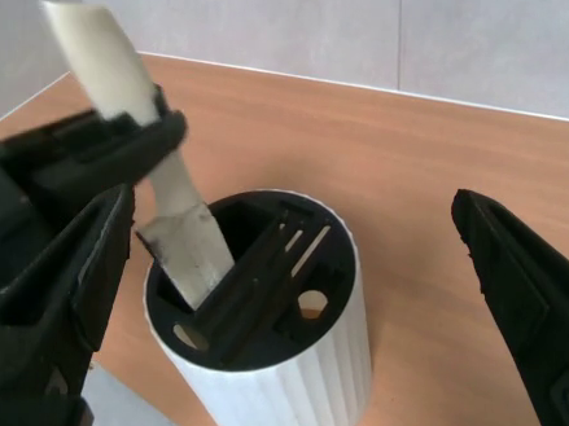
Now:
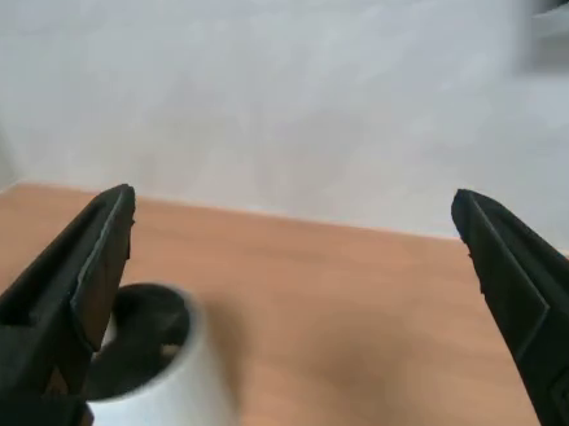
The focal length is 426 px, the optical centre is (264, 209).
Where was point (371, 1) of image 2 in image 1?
out of view
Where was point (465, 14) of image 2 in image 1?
out of view
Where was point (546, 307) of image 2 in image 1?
on the gripper
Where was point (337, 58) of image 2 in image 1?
out of view
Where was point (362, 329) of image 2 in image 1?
hidden
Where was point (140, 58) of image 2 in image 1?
out of view
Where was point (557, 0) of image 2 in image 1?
out of view
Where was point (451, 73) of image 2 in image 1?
out of view
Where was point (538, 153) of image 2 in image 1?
out of view
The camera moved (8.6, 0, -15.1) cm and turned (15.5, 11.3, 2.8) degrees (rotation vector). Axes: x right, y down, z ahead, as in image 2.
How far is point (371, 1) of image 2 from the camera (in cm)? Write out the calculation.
Match in image 1: out of view, so can't triangulate
Depth ≈ 63.1 cm
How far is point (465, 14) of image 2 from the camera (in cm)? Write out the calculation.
Match in image 1: out of view, so can't triangulate
Depth ≈ 59.4 cm
